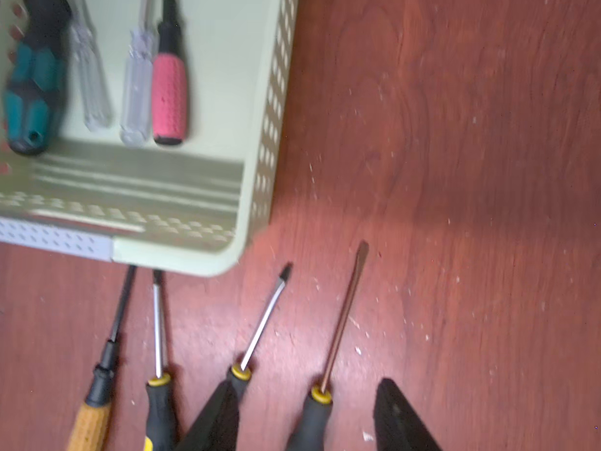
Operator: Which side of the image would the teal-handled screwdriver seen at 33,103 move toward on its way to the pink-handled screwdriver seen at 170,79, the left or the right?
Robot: right
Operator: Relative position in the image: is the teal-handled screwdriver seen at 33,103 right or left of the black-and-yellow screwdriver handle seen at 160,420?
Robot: left
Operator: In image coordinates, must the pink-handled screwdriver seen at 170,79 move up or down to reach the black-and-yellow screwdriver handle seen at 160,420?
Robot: down
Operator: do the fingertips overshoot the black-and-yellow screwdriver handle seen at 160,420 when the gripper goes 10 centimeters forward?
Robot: yes
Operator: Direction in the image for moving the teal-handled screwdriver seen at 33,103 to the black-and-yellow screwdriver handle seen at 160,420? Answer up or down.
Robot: down
